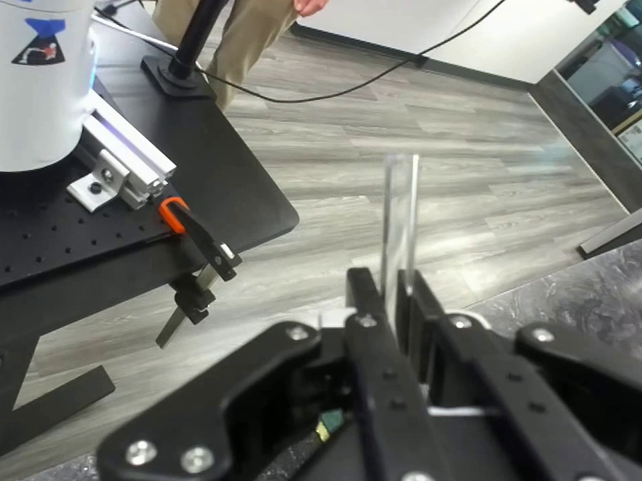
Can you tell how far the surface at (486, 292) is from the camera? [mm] roughly 2388mm
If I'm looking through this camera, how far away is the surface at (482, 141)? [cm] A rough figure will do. roughly 345cm
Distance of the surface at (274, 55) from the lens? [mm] roughly 2641mm
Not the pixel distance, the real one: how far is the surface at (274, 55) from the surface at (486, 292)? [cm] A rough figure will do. roughly 165cm
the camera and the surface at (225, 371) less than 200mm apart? yes
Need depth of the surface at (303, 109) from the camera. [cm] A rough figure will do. roughly 247cm
